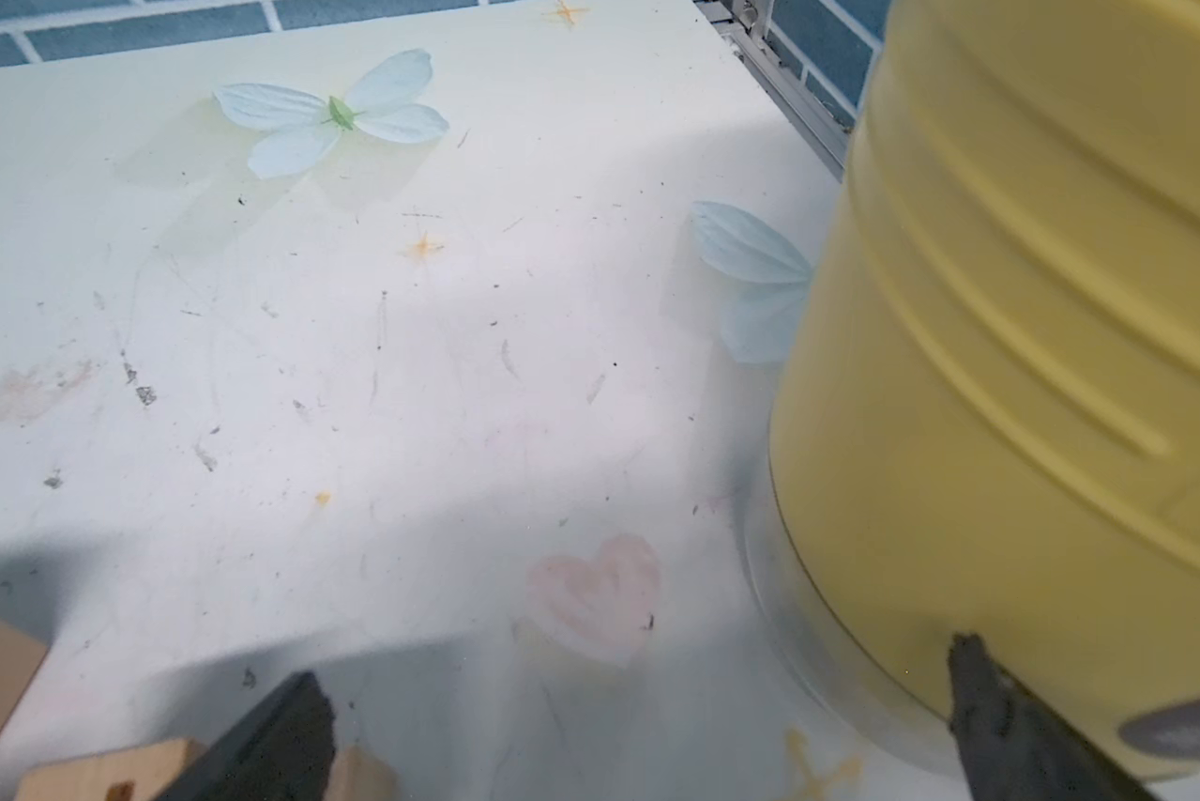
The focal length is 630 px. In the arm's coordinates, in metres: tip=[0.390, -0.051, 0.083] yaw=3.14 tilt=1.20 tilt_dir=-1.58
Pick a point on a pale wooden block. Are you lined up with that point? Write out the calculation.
Pale wooden block: at (362, 783)
Where the gripper would land, going straight down: (635, 776)
Offset right in the image ≈ -0.055 m
Offset up in the image ≈ -0.005 m
Image right, in the arm's axes = (cos(yaw), sin(yaw)) = (cos(3.14), sin(3.14)) = (-1.000, 0.002)
Image up, in the arm's axes = (-sin(yaw), cos(yaw)) = (-0.002, -1.000)
Move = offset right × image right + offset up × image up = -0.055 × (-1.000, 0.002) + (-0.005) × (-0.002, -1.000) = (0.055, 0.005) m
Target = tip + move = (0.390, -0.051) + (0.055, 0.005) = (0.445, -0.046) m
Length of the move = √(0.055² + 0.005²) = 0.055 m
Lined up (within 0.02 m)? 0.055 ≥ 0.02, so no
